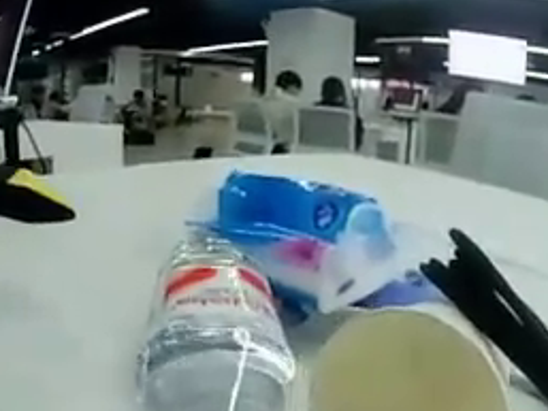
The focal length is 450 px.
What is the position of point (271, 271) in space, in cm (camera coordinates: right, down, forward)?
(-0.1, 3.7, 25.2)

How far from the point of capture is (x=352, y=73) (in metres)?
5.09

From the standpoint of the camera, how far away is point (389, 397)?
13.7cm

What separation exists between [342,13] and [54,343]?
5.70m

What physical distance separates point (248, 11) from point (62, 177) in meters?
5.06

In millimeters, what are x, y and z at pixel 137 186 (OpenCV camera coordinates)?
(-205, -32, 665)

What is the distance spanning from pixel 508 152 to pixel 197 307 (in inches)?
54.31

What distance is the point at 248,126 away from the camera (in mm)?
3879

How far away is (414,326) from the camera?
134 mm

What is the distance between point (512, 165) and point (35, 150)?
1.99 meters

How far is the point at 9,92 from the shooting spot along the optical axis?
67.2 cm

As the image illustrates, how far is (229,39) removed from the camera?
5.23m

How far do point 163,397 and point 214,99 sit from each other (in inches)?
205.07

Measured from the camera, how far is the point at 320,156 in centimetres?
117.5

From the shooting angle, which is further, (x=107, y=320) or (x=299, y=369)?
(x=107, y=320)

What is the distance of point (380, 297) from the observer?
269 millimetres

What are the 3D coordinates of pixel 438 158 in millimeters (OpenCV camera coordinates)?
(957, -289, 2509)

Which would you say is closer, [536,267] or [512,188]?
[536,267]

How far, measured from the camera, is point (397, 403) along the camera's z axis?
135 mm

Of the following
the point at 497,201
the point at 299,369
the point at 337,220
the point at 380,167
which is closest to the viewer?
the point at 299,369

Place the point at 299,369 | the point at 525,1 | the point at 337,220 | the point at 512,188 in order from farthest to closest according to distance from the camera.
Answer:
1. the point at 525,1
2. the point at 512,188
3. the point at 337,220
4. the point at 299,369

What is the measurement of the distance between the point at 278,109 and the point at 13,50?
3007 mm

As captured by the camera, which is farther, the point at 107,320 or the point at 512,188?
the point at 512,188
